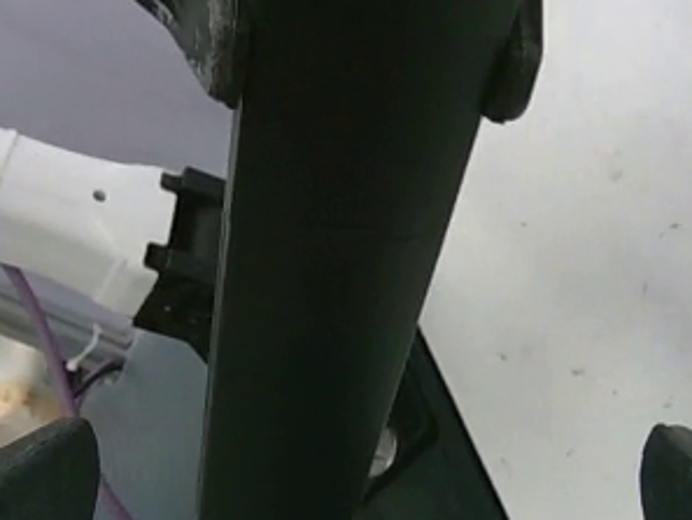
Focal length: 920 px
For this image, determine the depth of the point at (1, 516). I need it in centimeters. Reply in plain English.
The point at (1, 516) has a depth from the camera of 11.0 cm.
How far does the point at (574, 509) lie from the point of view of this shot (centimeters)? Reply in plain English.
The range from the camera to the point at (574, 509) is 38.6 cm.
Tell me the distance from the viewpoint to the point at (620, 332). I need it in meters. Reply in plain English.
Measured from the camera, the point at (620, 332) is 0.410 m away.
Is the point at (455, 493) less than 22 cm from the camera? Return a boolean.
False
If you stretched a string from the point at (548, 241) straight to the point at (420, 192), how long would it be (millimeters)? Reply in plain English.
Straight-line distance, the point at (548, 241) to the point at (420, 192): 340 mm.
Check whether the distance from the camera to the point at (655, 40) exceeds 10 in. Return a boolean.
True
